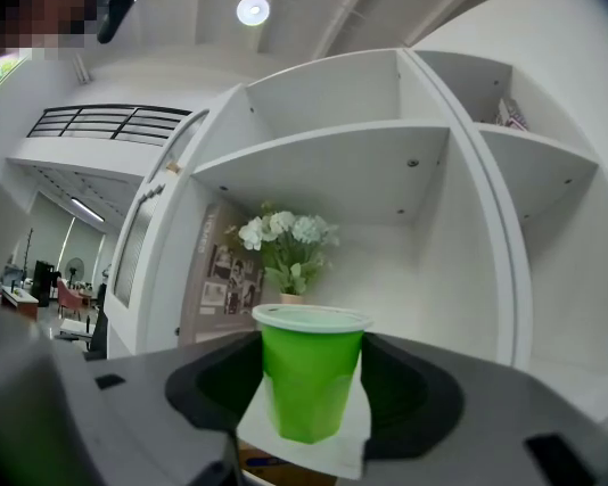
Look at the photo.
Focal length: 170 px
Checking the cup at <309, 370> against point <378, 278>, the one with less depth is the cup at <309, 370>.
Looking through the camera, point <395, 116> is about 38 cm away.
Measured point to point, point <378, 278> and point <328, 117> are 46 cm apart.
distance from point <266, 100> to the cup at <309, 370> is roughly 58 cm
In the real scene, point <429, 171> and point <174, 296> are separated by 43 cm, point to point.
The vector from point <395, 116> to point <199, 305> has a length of 63 cm.
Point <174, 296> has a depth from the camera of 24 cm.
